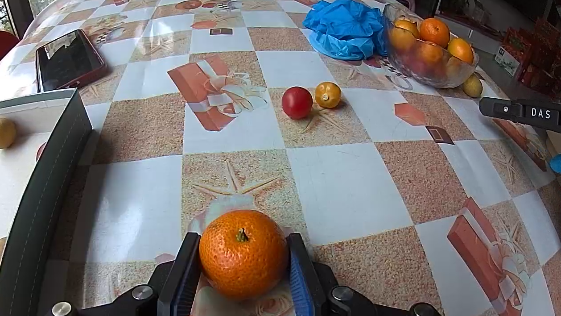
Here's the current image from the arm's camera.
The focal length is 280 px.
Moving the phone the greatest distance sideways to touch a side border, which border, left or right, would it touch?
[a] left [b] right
[b] right
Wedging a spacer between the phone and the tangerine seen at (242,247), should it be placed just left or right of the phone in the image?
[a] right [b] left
[a] right
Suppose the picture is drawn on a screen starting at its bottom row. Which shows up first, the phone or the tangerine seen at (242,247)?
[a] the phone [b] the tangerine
[b] the tangerine
